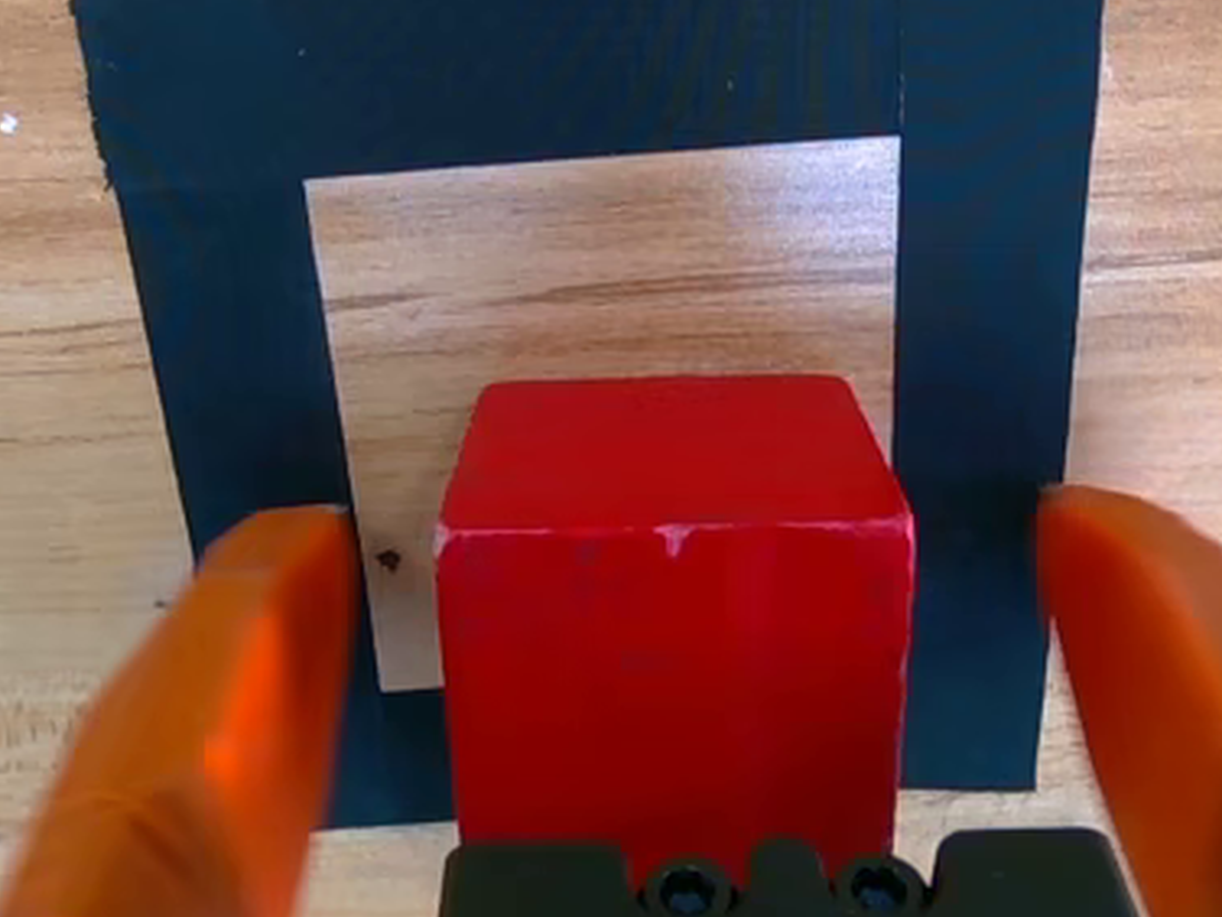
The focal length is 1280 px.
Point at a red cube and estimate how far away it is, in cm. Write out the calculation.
Position in the image: (674, 612)
Edge pixels: (441, 637), (909, 620)
Apparent size = √((909 - 441)² + (637 - 620)²) = 468 px
Physical size ≈ 4.0 cm
Distance from the camera = focal length · physical size / apparent size = 1280 · 4.0 / 468 = 10.9 cm
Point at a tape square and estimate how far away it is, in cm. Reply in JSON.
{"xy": [593, 43], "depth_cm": 12.9}
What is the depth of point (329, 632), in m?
0.134
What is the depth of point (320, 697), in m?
0.128
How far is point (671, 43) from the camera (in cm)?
12.9
